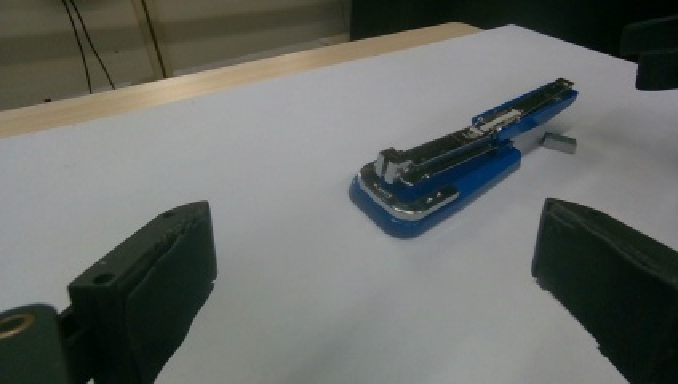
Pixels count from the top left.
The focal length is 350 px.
**Tell me the distance between the spot at pixel x=450, y=186 and the spot at pixel x=298, y=128.
A. 9 cm
B. 5 cm
C. 13 cm
D. 3 cm**
C

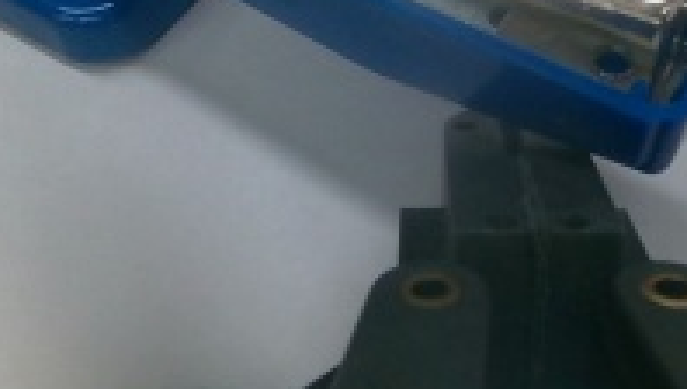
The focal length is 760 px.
**Tell me the distance between the spot at pixel x=209, y=234 and the spot at pixel x=143, y=74.
A. 7 cm
B. 3 cm**
B

